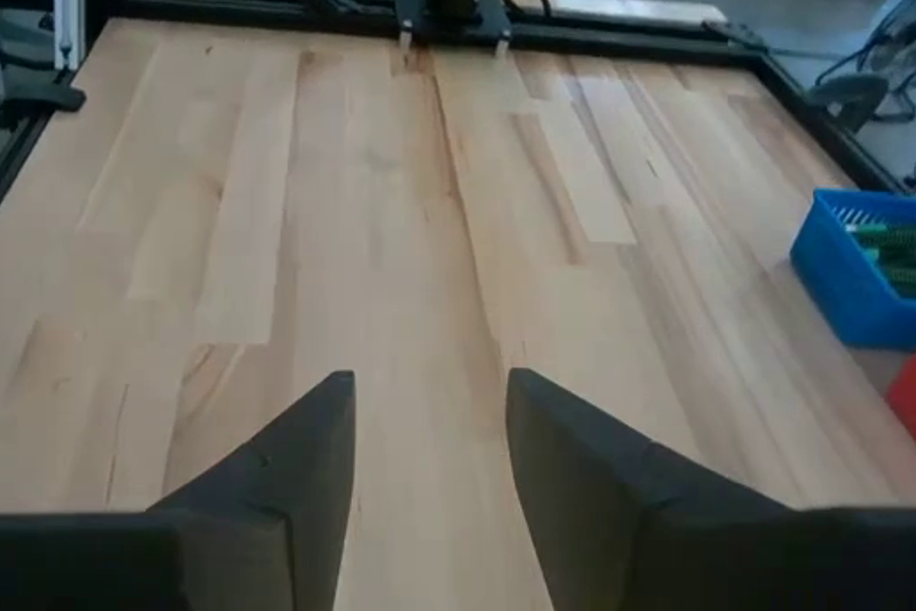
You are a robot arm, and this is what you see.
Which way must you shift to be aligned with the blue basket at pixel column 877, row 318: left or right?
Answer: right
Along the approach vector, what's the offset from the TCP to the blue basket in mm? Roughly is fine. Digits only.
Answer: 246
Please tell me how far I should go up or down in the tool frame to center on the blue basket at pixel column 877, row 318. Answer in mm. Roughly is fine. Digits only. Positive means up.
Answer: -88
